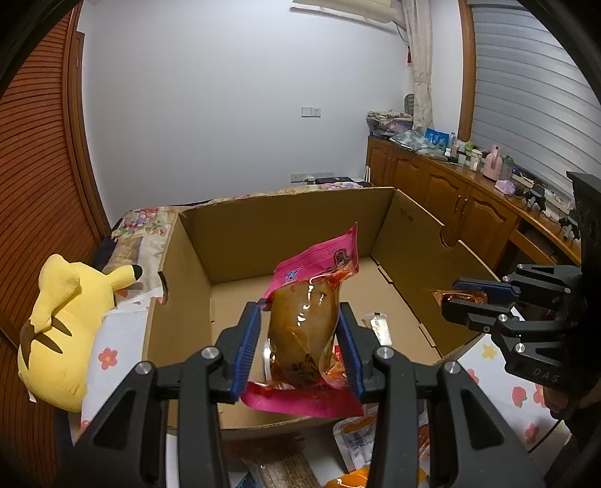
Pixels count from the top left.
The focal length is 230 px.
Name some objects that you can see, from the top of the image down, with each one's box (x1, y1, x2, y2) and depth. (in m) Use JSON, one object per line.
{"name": "blue plastic package", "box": [425, 128, 450, 151], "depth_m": 1.435}
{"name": "wooden cabinet", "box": [366, 137, 395, 186], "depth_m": 1.879}
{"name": "wooden cabinet", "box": [392, 147, 426, 203], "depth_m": 1.549}
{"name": "wooden cabinet", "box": [418, 165, 468, 235], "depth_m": 1.277}
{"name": "cardboard box", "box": [143, 188, 495, 438], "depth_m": 0.299}
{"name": "wooden cabinet", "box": [453, 188, 517, 268], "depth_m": 0.989}
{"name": "clear plastic food package", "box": [268, 276, 339, 388], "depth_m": 0.102}
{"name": "white snack package", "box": [362, 312, 392, 346], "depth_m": 0.261}

